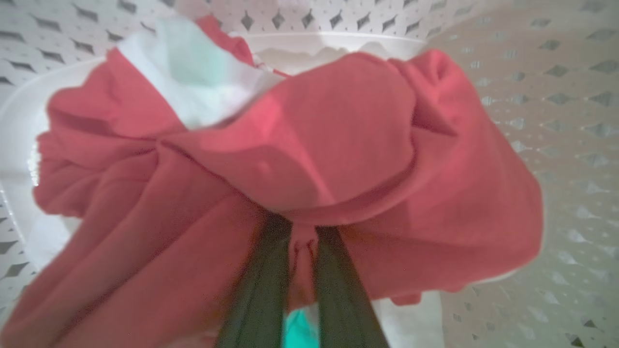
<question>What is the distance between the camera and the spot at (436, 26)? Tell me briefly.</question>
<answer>16.7 cm.</answer>
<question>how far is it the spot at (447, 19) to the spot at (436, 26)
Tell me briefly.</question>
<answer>My estimate is 0.8 cm.</answer>
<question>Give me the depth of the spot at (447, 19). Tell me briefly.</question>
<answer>Its depth is about 16.3 cm.</answer>
